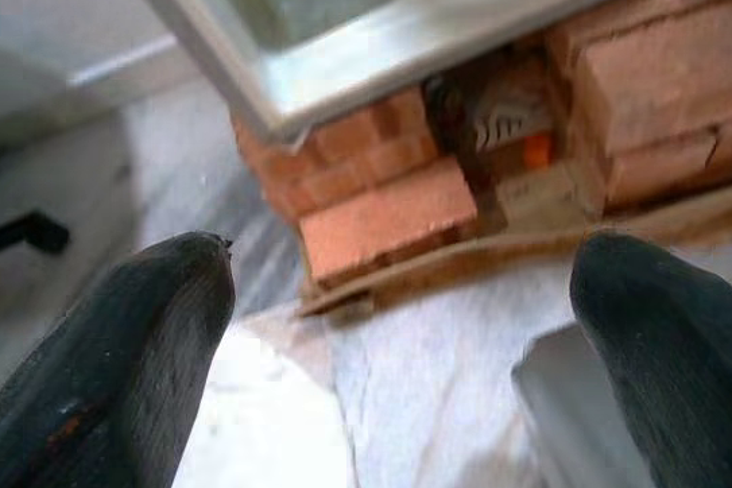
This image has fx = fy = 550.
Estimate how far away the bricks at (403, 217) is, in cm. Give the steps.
True span ≈ 20.3 cm
Endpoints: (307, 257), (469, 190)
Span in pixels = √((469 − 307)² + (257 − 190)²) = 175 px
Distance from the camera = focal length × true span ÷ span in pixels = 550 × 20.3 ÷ 175 = 63.8 cm
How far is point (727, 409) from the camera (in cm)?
6.2
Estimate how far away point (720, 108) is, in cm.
48.5
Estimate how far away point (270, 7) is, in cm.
52.3
